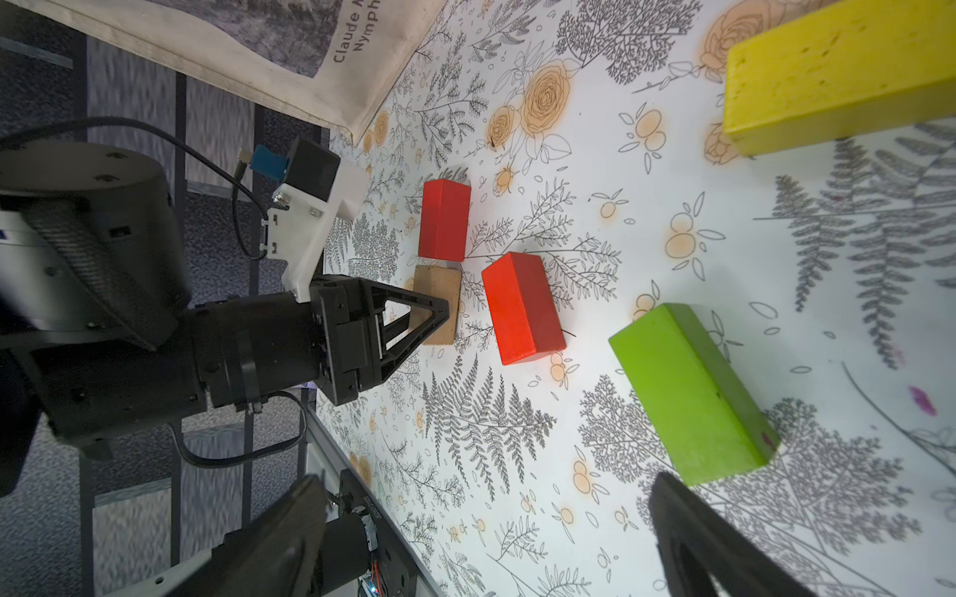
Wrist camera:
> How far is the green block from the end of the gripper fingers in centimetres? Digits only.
8.7
